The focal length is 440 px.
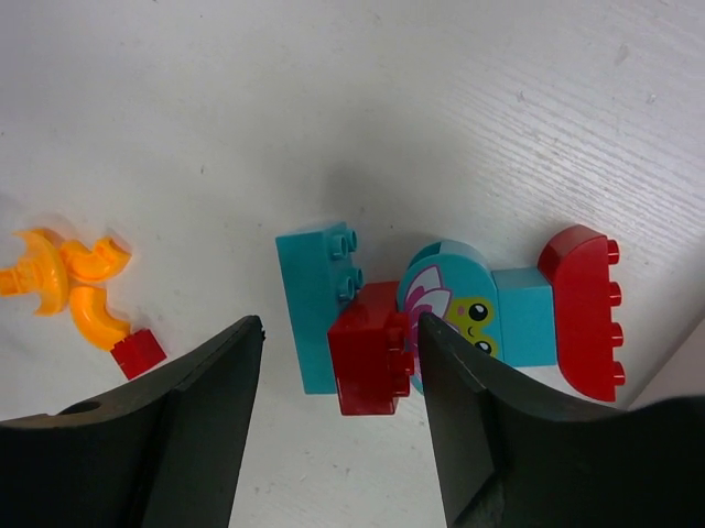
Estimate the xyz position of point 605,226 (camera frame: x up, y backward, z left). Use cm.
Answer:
(1.7, -17.6, -10.2)

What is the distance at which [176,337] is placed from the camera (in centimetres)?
23.6

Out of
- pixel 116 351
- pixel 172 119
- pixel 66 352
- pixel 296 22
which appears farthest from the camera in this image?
pixel 66 352

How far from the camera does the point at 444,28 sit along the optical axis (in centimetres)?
17.2

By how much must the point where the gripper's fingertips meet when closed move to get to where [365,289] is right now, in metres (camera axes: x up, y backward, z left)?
(0.009, -0.044, -0.010)

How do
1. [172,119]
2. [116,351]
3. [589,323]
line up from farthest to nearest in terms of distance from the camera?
[116,351], [172,119], [589,323]

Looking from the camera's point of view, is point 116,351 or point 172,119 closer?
point 172,119

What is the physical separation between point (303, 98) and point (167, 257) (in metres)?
0.108

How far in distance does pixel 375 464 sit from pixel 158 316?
14.0cm

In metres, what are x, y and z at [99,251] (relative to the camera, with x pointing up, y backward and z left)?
(0.008, -0.226, 0.133)

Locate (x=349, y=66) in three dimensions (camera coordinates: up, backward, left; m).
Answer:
(0.085, -0.184, 0.002)

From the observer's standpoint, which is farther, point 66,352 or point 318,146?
point 66,352

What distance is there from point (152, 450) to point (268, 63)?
0.171 m

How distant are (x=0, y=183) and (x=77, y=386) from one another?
0.125m

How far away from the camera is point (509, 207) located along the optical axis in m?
0.182

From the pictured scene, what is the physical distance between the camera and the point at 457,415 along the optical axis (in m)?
0.092

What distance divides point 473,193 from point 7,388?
307 millimetres

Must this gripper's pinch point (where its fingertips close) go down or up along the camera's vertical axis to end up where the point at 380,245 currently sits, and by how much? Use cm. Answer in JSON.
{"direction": "up", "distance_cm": 2.9}

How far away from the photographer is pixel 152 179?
0.217 metres

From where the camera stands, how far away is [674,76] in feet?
0.521

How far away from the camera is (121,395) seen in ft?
0.269

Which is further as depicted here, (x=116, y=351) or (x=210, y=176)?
(x=116, y=351)

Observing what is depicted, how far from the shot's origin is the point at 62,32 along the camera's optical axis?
21.0cm

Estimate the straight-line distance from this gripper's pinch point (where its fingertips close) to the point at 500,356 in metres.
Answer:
0.065

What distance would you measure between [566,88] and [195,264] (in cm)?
18.6

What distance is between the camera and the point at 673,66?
15.8cm

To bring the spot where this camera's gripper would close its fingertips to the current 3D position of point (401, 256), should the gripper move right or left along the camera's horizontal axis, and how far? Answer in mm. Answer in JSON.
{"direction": "right", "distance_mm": 26}
